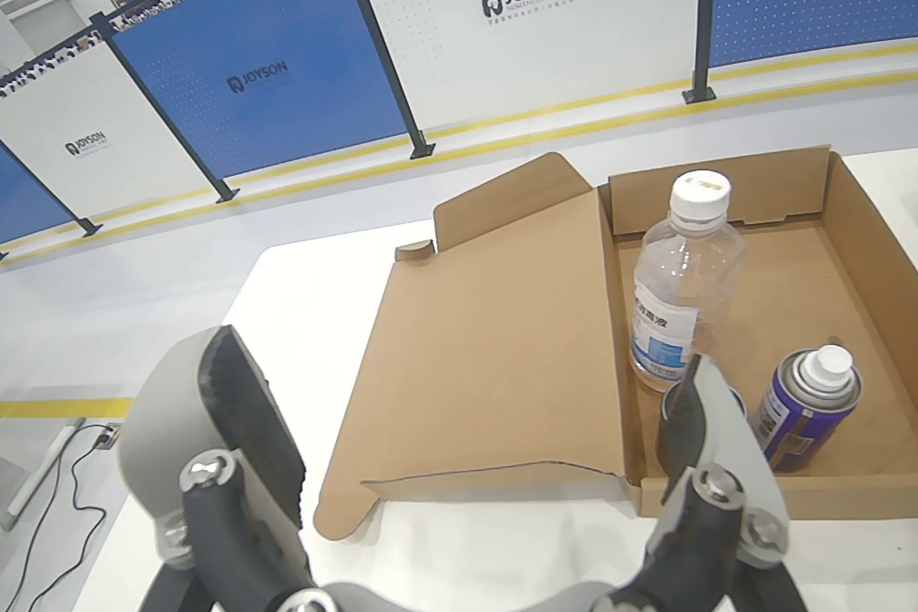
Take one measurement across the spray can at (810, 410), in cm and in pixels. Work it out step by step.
True size: about 4.4 cm
Opposite edges: (772, 378), (834, 430)
Size in pixels = sqrt((834 - 772)^2 + (430 - 378)^2) = 81 px
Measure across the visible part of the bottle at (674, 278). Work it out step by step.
True size: about 5.9 cm
Opposite edges: (635, 268), (731, 293)
Size in pixels = sqrt((731 - 635)^2 + (293 - 268)^2) = 99 px
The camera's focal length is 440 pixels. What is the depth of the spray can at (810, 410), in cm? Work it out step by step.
Depth = focal length * true size / size in pixels = 440 * 4.4 / 81 = 23.9 cm
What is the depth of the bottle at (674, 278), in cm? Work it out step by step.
Depth = focal length * true size / size in pixels = 440 * 5.9 / 99 = 26.2 cm
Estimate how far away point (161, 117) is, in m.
2.578
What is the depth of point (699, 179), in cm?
23.9
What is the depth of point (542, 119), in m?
2.292
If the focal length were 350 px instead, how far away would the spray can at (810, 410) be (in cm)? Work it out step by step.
Depth = focal length * true size / size in pixels = 350 * 4.4 / 81 = 19.0 cm
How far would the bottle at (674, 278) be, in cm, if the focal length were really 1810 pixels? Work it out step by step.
Depth = focal length * true size / size in pixels = 1810 * 5.9 / 99 = 107.9 cm
